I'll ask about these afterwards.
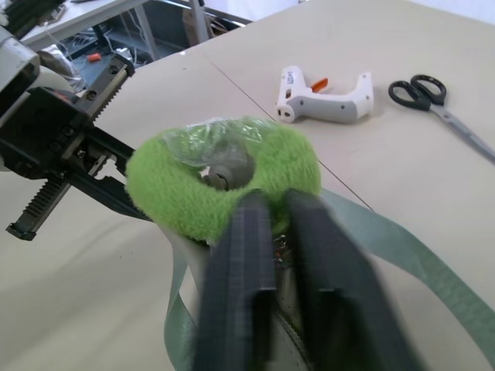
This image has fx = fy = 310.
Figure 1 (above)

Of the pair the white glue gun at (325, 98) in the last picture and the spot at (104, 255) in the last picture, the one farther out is the white glue gun at (325, 98) in the last picture.
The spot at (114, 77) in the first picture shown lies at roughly 19.2 cm from the camera.
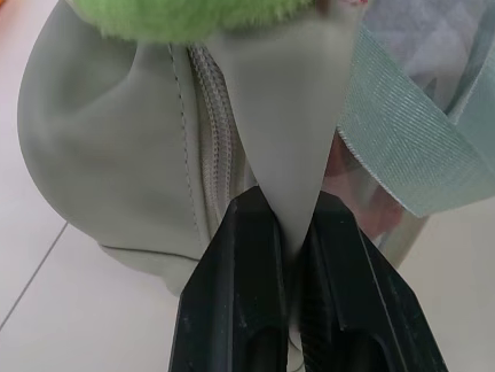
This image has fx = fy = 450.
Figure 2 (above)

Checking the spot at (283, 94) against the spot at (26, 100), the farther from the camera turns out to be the spot at (26, 100).
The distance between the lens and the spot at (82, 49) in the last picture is 10.4 cm.
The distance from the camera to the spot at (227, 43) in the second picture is 6.4 cm.
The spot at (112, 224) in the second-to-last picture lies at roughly 32.8 cm from the camera.
